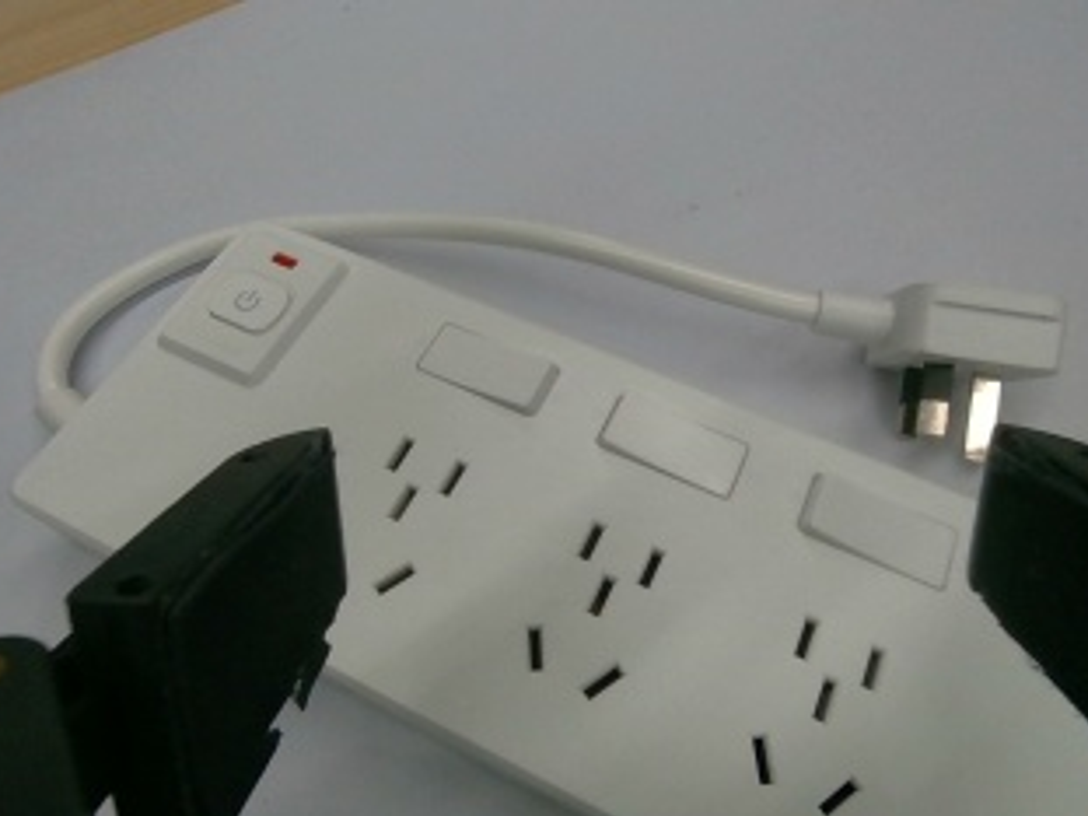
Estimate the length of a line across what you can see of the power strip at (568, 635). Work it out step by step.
True size ≈ 8.4 cm
Endpoints: (514, 773), (670, 383)
Apparent size = sqrt((670 - 514)^2 + (773 - 383)^2) = 420 px
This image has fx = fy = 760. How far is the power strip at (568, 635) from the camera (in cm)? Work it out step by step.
Distance = focal length * true size / apparent size = 760 * 8.4 / 420 = 15.2 cm
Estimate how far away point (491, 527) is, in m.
0.151
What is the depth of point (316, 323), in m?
0.175
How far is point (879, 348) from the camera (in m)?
0.182
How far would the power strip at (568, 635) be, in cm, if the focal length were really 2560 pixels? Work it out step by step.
Distance = focal length * true size / apparent size = 2560 * 8.4 / 420 = 51.2 cm
